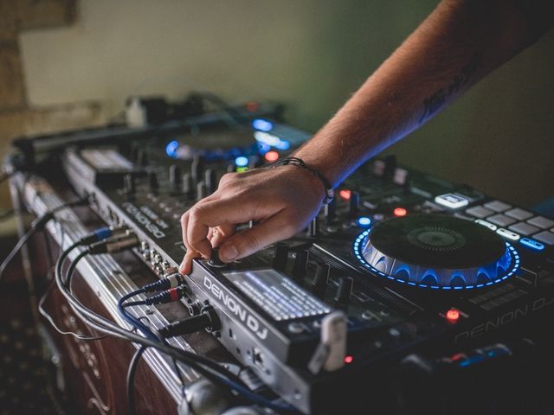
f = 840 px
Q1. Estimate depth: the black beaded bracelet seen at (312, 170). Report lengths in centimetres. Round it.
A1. About 87 cm

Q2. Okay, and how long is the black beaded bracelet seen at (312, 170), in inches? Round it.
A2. About 3 in

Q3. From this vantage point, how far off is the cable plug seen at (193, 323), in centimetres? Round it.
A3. About 79 cm

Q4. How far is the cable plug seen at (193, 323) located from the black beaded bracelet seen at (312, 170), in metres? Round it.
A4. About 0.20 m

